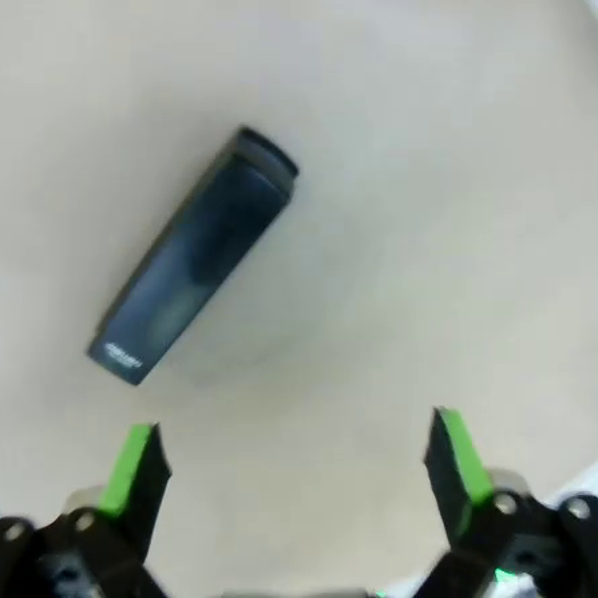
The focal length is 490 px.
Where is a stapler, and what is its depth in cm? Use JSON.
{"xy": [194, 254], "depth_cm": 17.7}
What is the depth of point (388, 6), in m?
0.191
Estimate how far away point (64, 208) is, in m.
0.215
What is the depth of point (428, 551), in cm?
30.0
